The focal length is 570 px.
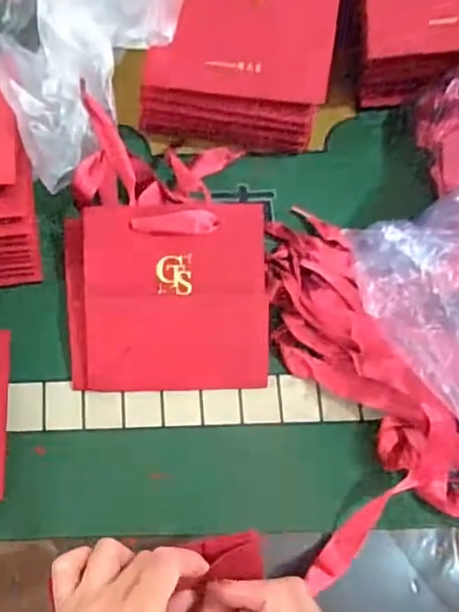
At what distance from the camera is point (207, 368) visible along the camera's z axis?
0.453 meters

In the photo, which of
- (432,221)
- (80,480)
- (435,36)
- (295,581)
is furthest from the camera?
(435,36)

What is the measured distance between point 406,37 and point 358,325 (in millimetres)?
242

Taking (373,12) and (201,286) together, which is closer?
(201,286)

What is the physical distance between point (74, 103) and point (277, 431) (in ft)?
0.972

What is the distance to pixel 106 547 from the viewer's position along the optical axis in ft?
1.006

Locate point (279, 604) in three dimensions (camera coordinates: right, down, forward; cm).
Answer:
(2.8, 16.2, 29.3)

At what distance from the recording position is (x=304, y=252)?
49.5 centimetres

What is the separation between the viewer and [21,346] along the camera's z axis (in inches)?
17.99

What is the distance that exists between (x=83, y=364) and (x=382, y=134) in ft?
1.094

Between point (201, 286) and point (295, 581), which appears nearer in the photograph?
point (295, 581)

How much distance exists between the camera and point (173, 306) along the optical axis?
0.457 metres

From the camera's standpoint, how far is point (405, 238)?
1.389 feet

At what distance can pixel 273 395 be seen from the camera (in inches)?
18.09

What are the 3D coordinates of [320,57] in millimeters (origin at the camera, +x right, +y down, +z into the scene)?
(60, -176, 502)

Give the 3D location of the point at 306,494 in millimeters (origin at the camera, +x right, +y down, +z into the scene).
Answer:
(59, 146, 435)

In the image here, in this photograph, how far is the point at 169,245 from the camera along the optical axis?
0.461 metres

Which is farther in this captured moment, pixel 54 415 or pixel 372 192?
pixel 372 192

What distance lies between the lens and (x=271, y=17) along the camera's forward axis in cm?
50.8

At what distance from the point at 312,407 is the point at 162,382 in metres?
0.120

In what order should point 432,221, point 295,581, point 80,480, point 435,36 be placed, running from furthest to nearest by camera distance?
point 435,36 → point 432,221 → point 80,480 → point 295,581

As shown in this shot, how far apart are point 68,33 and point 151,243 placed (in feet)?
0.532

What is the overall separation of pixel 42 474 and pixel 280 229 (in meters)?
0.281
